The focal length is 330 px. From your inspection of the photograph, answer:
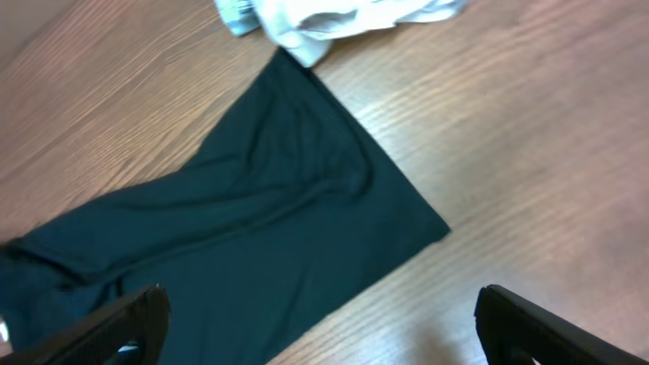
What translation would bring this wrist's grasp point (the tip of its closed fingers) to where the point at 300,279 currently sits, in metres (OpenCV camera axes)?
(-0.026, 0.088, 0.318)

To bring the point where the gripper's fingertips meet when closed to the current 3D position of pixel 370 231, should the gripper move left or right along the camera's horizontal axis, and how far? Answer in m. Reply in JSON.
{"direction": "right", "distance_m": 0.059}

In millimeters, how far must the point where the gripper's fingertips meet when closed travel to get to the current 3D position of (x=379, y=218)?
309

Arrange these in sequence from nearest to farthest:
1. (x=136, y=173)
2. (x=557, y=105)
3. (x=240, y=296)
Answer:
(x=557, y=105) → (x=240, y=296) → (x=136, y=173)

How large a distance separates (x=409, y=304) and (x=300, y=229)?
15.7 centimetres

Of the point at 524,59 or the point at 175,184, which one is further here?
the point at 175,184

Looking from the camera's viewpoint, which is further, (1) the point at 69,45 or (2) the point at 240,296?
(1) the point at 69,45

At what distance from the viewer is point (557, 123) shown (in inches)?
14.17

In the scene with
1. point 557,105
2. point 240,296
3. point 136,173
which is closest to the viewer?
point 557,105

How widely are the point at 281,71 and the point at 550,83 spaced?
31.1 cm

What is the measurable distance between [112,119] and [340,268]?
1.273 ft

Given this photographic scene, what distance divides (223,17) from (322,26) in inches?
5.86

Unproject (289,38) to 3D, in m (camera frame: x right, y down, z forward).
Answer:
(-0.037, -0.164, 0.376)

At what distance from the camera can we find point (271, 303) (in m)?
0.420

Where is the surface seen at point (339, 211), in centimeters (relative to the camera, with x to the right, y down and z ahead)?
(2.2, 3.7, 40.4)

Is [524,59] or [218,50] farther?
[218,50]

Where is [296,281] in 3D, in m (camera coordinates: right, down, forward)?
(-0.031, 0.126, 0.414)

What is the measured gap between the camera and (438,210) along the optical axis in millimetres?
383

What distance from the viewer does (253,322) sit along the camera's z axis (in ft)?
1.391

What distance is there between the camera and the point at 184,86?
1.481 ft

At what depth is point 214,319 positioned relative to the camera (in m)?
0.435

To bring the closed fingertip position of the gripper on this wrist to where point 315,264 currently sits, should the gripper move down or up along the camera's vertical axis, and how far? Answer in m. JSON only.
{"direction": "down", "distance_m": 0.068}

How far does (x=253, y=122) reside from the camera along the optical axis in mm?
423

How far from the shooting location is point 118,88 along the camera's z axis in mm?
473

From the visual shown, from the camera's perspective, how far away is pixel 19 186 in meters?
0.504

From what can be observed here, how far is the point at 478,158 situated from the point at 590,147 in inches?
4.54

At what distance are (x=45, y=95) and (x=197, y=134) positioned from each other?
0.268 meters
